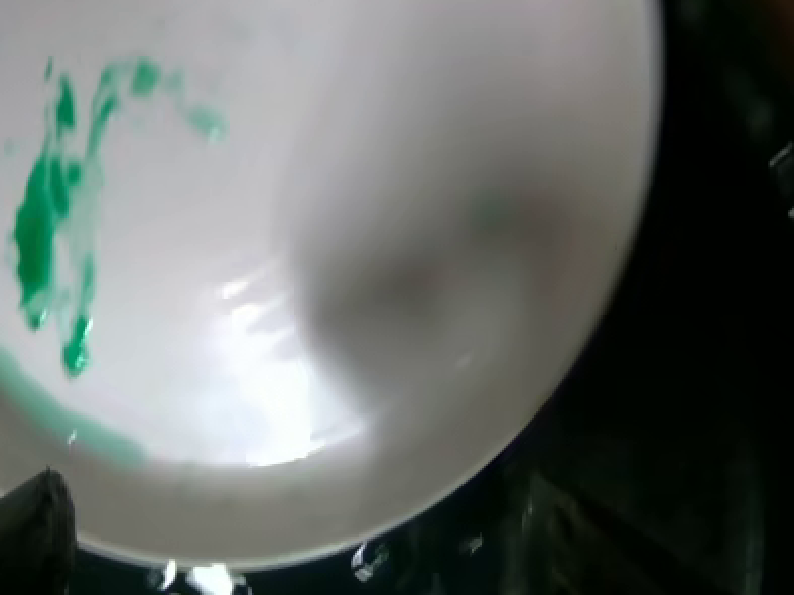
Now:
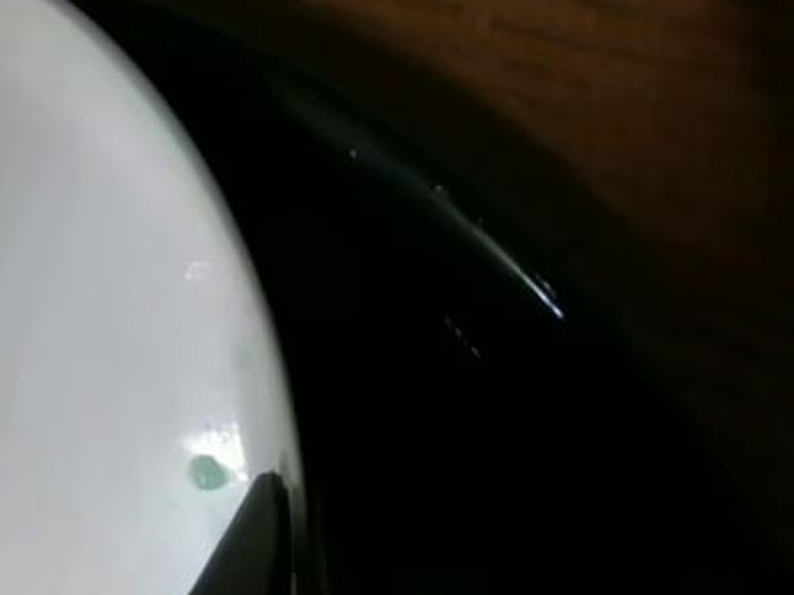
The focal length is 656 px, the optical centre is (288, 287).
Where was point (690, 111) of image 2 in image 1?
out of view
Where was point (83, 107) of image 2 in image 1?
out of view
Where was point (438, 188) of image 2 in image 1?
out of view
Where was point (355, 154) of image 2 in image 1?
out of view
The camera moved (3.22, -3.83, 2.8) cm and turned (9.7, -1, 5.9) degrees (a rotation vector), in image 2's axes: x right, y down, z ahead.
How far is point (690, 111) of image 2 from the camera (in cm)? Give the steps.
Match in image 1: out of view, so can't triangulate
Estimated depth ≈ 10.4 cm
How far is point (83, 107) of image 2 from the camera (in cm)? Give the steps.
Match in image 1: out of view, so can't triangulate
Estimated depth ≈ 11.9 cm
